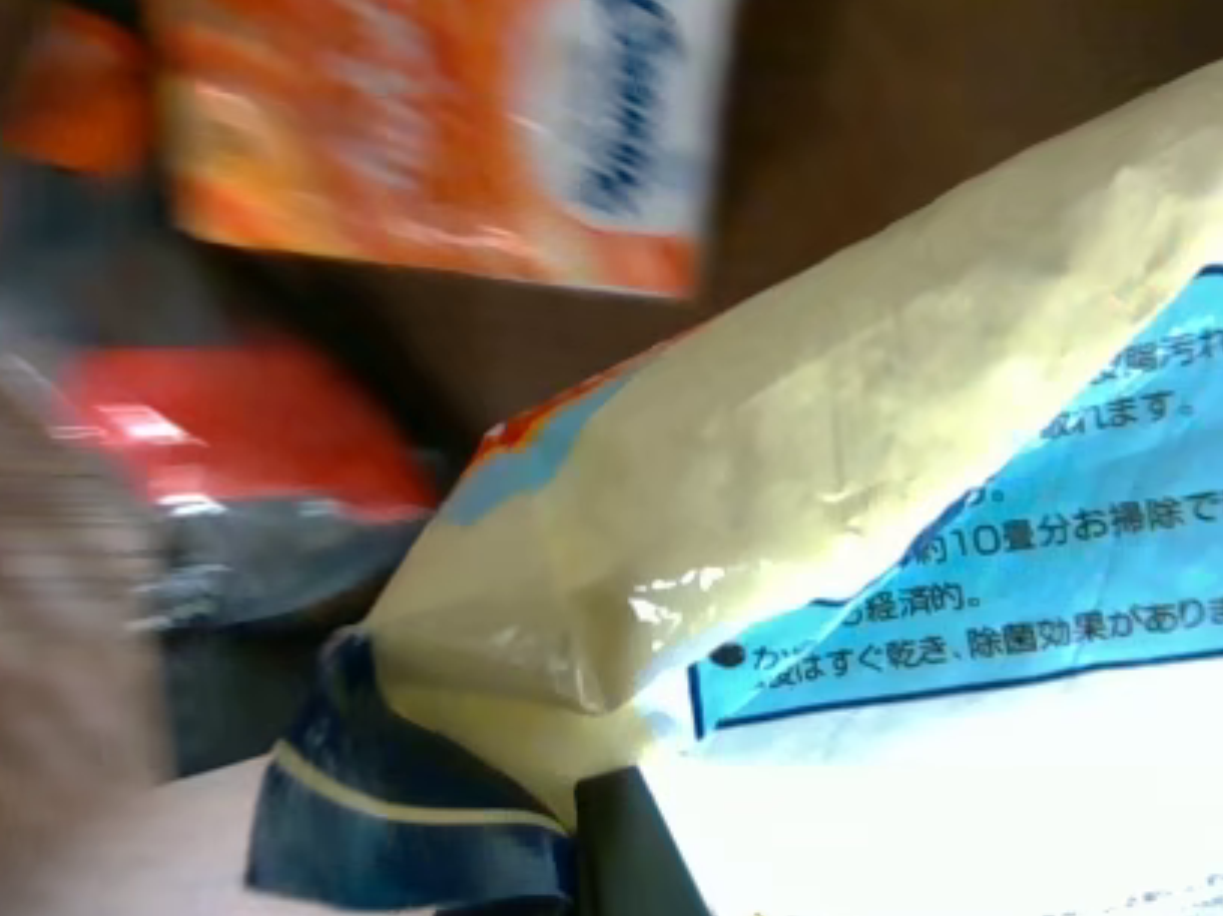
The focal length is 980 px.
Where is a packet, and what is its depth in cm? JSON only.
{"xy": [449, 61], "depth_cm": 12.5}
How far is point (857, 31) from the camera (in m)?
0.140
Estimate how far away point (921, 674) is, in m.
0.109
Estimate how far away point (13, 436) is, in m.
0.201
